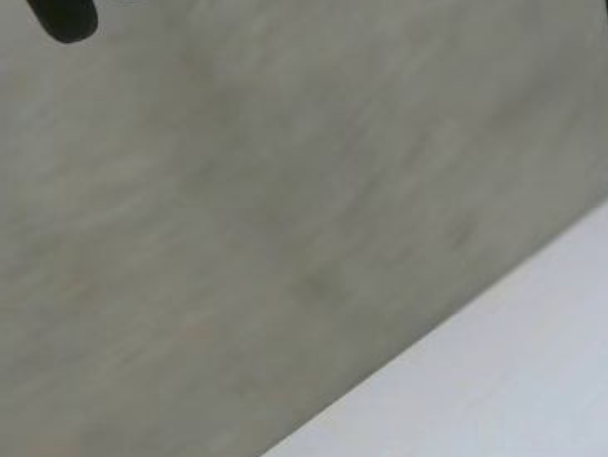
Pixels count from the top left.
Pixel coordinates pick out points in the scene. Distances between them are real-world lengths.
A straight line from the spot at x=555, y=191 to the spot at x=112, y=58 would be 54.4 centimeters long.
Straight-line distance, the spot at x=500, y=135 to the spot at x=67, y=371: 53.9 centimeters.
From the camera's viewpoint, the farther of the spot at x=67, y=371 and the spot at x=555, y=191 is the spot at x=555, y=191.
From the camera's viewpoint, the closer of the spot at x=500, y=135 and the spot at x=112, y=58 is the spot at x=112, y=58.
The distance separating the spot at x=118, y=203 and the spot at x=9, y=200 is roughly 9.1 centimeters.
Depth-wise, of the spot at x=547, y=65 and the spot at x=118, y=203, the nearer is the spot at x=118, y=203.
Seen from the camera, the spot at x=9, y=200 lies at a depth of 56.4 centimeters.
